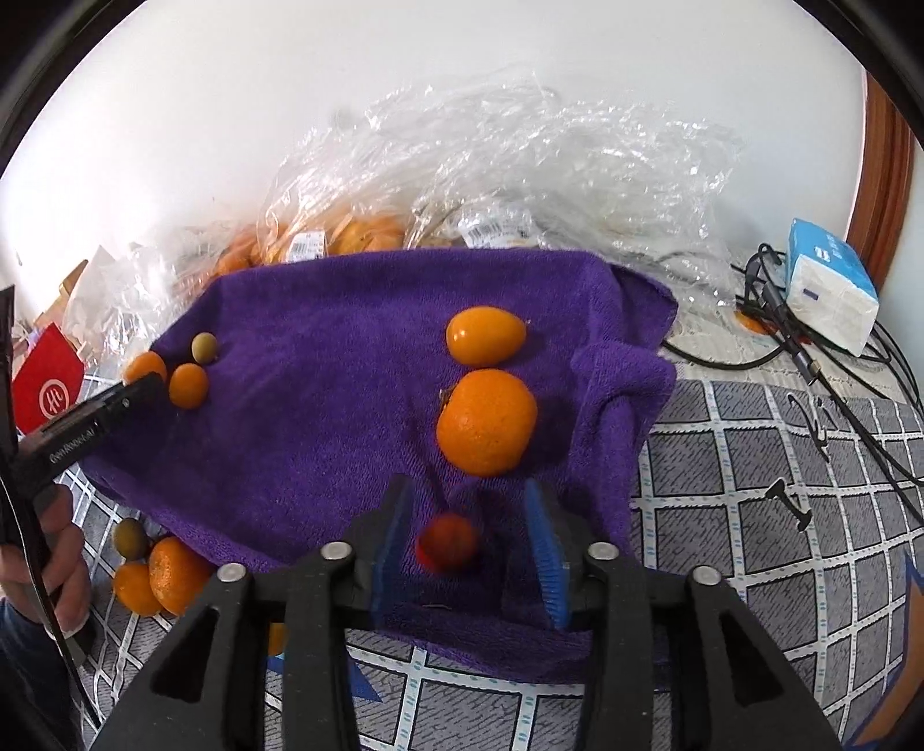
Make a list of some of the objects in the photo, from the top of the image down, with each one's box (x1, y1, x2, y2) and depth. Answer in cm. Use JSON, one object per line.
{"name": "clear plastic bag", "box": [258, 76, 739, 314], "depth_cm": 25.2}
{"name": "orange fruit", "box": [215, 247, 251, 276], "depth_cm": 31.8}
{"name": "purple towel", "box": [84, 250, 676, 682], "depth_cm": 20.1}
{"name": "orange fruit", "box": [446, 306, 527, 368], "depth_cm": 17.5}
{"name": "green olive", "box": [191, 332, 218, 366], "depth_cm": 22.2}
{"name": "orange fruit", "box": [168, 363, 209, 410], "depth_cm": 18.5}
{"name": "orange fruit", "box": [436, 369, 538, 478], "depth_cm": 12.7}
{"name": "orange fruit", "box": [415, 513, 479, 574], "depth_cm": 11.6}

